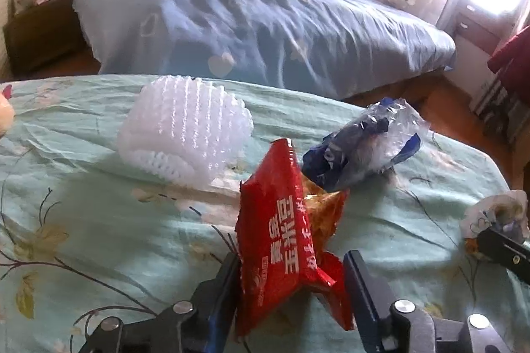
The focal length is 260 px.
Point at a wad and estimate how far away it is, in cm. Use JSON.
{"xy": [496, 215], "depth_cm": 15.8}
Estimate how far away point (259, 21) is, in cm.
31.8
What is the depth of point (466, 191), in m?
0.217
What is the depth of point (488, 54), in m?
1.594
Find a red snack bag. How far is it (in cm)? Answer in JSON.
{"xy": [281, 240], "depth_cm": 8.9}
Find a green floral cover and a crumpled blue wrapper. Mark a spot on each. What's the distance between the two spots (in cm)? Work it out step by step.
Green floral cover: pixel (78, 219), depth: about 11.9 cm
Crumpled blue wrapper: pixel (366, 147), depth: about 16.4 cm
Gap in the image plane: about 18.6 cm
Depth gap = 16.4 - 11.9 = 4.5 cm
Total distance = sqrt(gap in the image plane^2 + depth gap^2) = sqrt(18.6^2 + 4.5^2) = 19.1 cm
